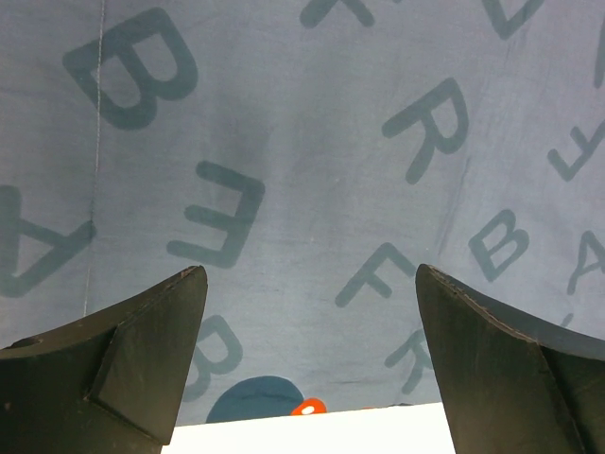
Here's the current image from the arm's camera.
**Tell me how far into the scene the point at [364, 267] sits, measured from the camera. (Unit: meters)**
0.257 meters

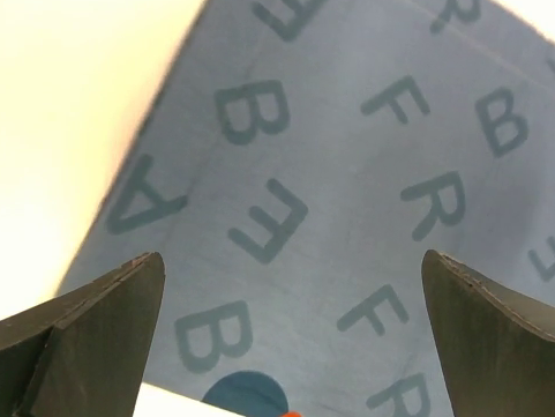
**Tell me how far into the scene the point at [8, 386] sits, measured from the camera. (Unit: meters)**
0.072 meters

